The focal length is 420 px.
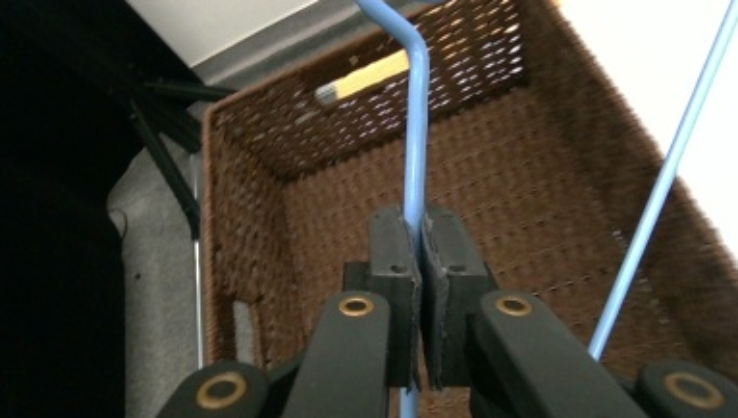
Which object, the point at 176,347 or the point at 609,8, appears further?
the point at 176,347

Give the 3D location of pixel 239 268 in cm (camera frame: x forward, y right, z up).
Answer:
(30.1, -9.3, -4.3)

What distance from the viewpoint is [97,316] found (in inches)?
42.58

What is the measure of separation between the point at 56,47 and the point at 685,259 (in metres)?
1.19

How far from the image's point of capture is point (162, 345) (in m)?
1.11

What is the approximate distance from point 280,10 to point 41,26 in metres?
0.68

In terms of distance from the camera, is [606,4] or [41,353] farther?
[41,353]

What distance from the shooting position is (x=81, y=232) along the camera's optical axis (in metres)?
1.13

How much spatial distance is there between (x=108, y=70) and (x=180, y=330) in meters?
0.69

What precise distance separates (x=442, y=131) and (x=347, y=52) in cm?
11.9

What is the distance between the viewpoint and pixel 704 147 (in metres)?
0.30

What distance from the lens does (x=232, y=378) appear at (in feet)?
0.20

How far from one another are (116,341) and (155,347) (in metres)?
0.10

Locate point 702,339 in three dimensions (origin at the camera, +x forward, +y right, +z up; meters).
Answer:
(0.234, 0.189, -0.074)

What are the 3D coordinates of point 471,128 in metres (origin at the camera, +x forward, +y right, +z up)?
(0.379, 0.092, 0.073)

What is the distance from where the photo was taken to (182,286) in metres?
1.18

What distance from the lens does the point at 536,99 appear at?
14.29 inches

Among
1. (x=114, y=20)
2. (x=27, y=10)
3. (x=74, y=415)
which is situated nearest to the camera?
(x=27, y=10)

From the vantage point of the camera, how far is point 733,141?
11.82 inches

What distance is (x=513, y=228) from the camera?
1.079ft

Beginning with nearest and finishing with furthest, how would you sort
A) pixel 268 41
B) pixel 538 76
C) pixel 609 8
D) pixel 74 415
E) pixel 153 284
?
pixel 538 76 → pixel 609 8 → pixel 74 415 → pixel 153 284 → pixel 268 41

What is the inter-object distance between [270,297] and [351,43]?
203mm

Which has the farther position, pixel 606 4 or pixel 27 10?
pixel 27 10
